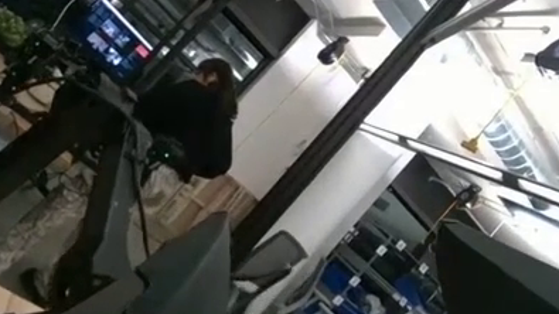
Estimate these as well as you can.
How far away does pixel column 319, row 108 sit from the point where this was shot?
218.3 inches
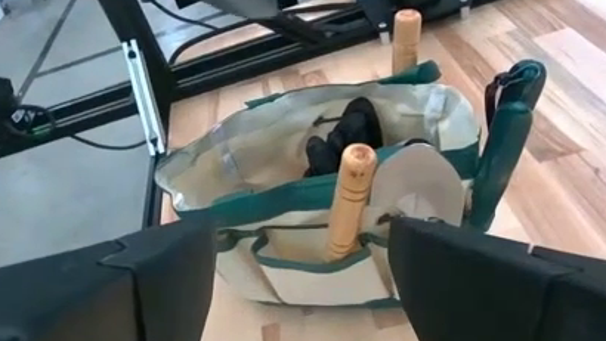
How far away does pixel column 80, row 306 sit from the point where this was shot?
1.9 inches
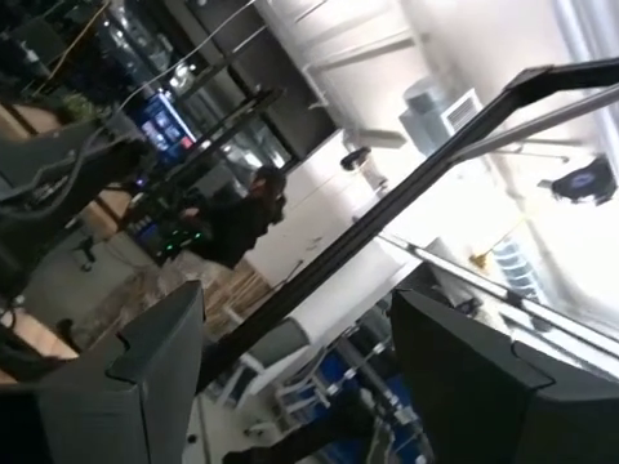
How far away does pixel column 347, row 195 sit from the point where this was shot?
220.3 inches
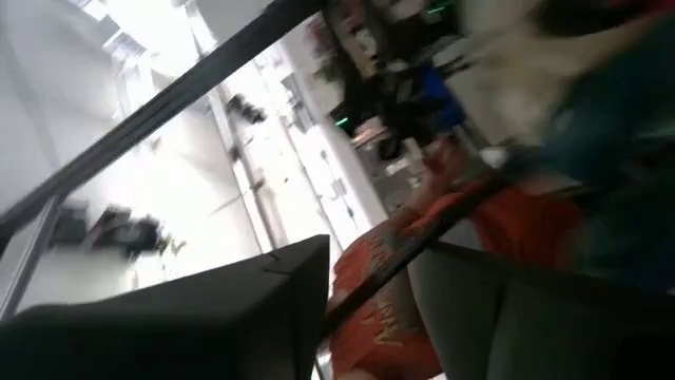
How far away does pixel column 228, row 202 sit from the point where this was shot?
117.6 inches
